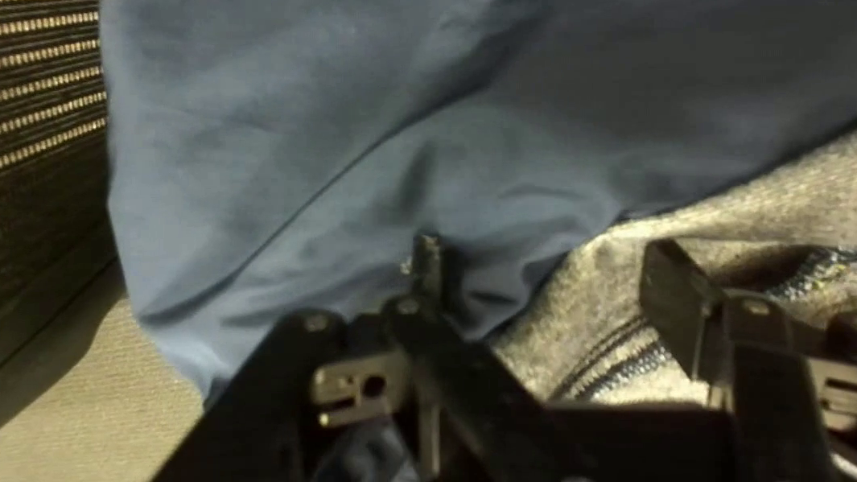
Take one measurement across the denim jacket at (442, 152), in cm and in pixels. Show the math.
Real size ≈ 17.1 cm
Edge pixels: (109, 152), (788, 152)
Size in the image = 788 - 109 = 679 px
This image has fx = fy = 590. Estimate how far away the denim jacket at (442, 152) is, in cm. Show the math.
Distance from the camera = focal length × real size / size in the image = 590 × 17.1 / 679 = 14.9 cm
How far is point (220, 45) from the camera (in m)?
0.16
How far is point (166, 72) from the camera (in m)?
0.16
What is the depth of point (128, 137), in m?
0.16
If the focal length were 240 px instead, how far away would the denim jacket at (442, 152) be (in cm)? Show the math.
Distance from the camera = focal length × real size / size in the image = 240 × 17.1 / 679 = 6.0 cm
